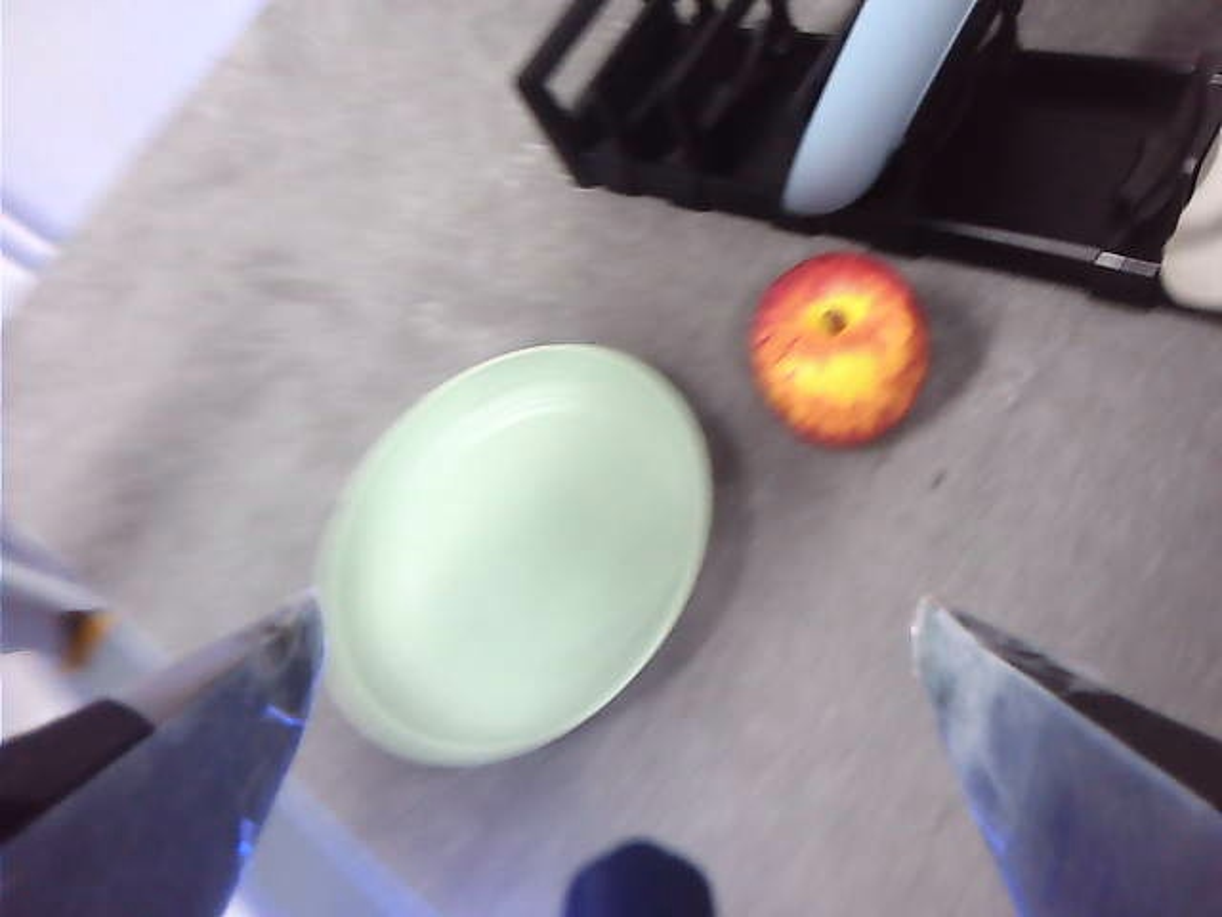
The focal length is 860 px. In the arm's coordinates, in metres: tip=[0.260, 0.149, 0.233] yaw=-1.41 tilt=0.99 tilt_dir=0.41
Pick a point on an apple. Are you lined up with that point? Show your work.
Apple: at (837, 329)
Spot straight below the gripper: (838, 843)
Offset right in the picture ≈ 0.033 m
Offset up in the picture ≈ 0.172 m
Picture right, in the arm's axes = (cos(yaw), sin(yaw)) = (cos(-1.41), sin(-1.41)) = (0.160, -0.987)
Picture up, in the arm's axes = (-sin(yaw), cos(yaw)) = (0.987, 0.160)
Move = offset right × picture right + offset up × picture up = 0.033 × (0.160, -0.987) + 0.172 × (0.987, 0.160) = (0.175, -0.005) m
Target = tip + move = (0.260, 0.149) + (0.175, -0.005) = (0.435, 0.144) m
Length of the move = √(0.175² + (-0.005)²) = 0.175 m
Lined up (within 0.02 m)? 0.175 ≥ 0.02, so no
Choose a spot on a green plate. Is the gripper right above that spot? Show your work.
Green plate: at (516, 539)
Spot straight below the gripper: (838, 843)
Offset right in the picture ≈ -0.137 m
Offset up in the picture ≈ 0.143 m
Picture right, in the arm's axes = (cos(yaw), sin(yaw)) = (cos(-1.41), sin(-1.41)) = (0.160, -0.987)
Picture up, in the arm's axes = (-sin(yaw), cos(yaw)) = (0.987, 0.160)
Move = offset right × picture right + offset up × picture up = -0.137 × (0.160, -0.987) + 0.143 × (0.987, 0.160) = (0.119, 0.158) m
Target = tip + move = (0.260, 0.149) + (0.119, 0.158) = (0.379, 0.307) m
Length of the move = √(0.119² + 0.158²) = 0.198 m
Lined up (within 0.02 m)? 0.198 ≥ 0.02, so no
